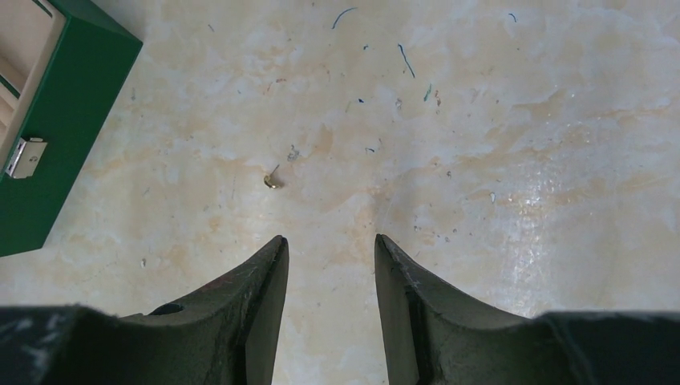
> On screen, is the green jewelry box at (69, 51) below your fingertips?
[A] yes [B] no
B
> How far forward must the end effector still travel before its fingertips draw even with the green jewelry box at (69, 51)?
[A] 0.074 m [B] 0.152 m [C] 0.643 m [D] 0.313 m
B
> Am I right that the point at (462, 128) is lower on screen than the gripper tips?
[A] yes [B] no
B
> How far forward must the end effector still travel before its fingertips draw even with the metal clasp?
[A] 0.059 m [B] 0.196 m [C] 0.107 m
C
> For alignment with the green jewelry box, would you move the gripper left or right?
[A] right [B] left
B
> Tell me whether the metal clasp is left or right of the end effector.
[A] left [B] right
A
